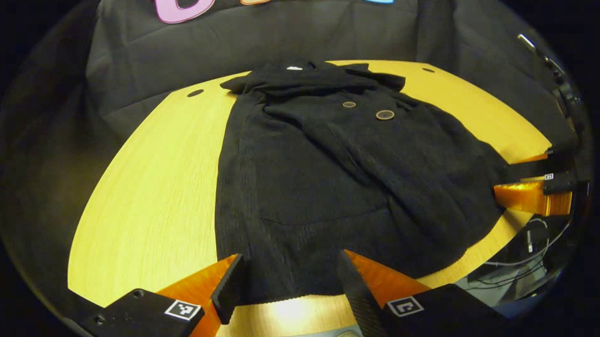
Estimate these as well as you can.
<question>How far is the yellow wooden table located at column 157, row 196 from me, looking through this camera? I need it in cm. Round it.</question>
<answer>Approximately 19 centimetres.</answer>
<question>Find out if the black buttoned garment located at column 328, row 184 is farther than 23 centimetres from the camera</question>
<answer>No.</answer>
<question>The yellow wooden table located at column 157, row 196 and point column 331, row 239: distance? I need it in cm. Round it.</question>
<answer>They're about 20 centimetres apart.</answer>
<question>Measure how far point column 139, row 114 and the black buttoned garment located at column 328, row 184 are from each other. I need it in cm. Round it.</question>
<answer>About 91 centimetres, straight-line.</answer>
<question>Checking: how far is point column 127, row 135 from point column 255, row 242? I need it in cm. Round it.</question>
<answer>Roughly 96 centimetres in a straight line.</answer>
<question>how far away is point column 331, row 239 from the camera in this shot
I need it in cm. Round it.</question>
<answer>Estimated at 14 centimetres.</answer>
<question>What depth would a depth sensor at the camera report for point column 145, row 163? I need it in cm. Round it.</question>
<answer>Approximately 24 centimetres.</answer>
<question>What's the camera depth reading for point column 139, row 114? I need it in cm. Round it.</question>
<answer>It's 64 centimetres away.</answer>
